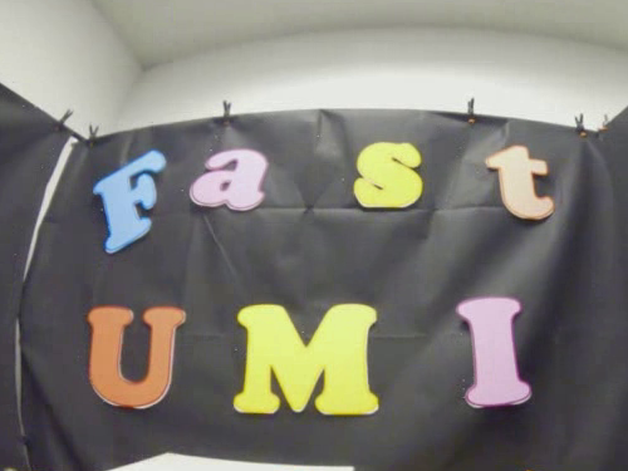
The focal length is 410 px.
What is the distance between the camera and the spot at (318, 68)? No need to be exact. About 2055 millimetres.
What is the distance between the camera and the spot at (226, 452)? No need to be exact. About 828 millimetres.
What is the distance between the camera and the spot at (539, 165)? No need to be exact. About 1073 millimetres.
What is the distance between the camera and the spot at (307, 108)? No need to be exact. About 1356 millimetres.
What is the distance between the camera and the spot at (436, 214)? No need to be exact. About 1069 millimetres.
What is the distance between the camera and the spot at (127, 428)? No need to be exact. About 872 millimetres.
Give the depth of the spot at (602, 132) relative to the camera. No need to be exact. About 1067 millimetres.
